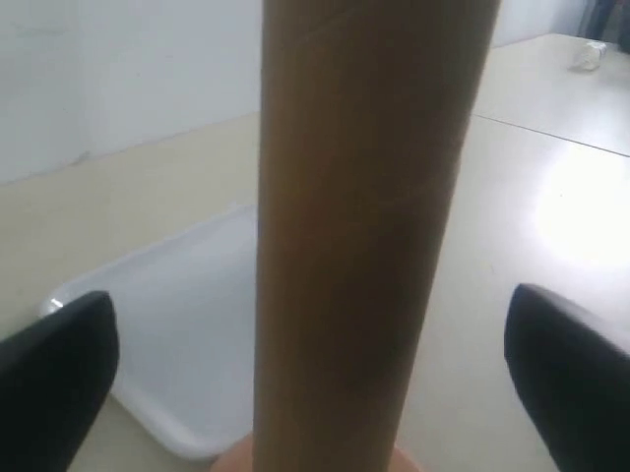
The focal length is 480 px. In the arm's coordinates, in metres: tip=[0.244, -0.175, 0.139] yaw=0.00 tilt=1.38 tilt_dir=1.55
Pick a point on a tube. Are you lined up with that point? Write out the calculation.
Tube: at (364, 216)
Spot straight below the gripper: below the image
Error right in the image ≈ 0.007 m
Error up in the image ≈ 0.008 m
Image right, in the arm's axes = (cos(yaw), sin(yaw)) = (cos(0.00), sin(0.00)) = (1.000, 0.000)
Image up, in the arm's axes = (-sin(yaw), cos(yaw)) = (0.000, 1.000)
Move = error right × image right + error up × image up = 0.007 × (1.000, 0.000) + 0.008 × (0.000, 1.000) = (0.007, 0.008) m
Goal = tip + move = (0.244, -0.175) + (0.007, 0.008) = (0.251, -0.167) m
Length of the move = √(0.007² + 0.008²) = 0.011 m
Lined up (within 0.02 m)? 0.011 < 0.02, so yes
